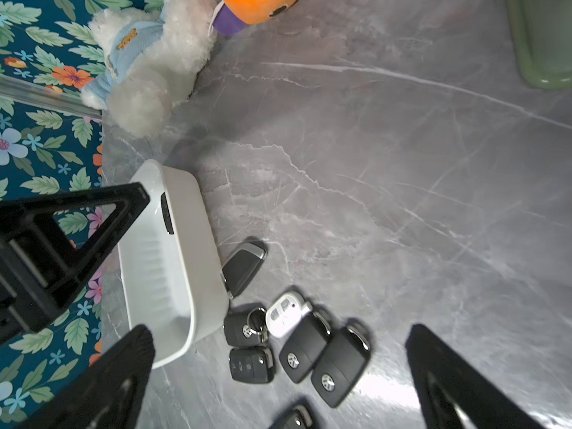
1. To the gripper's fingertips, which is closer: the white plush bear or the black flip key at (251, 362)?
black flip key
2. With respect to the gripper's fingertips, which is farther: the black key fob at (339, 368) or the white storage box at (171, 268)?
white storage box
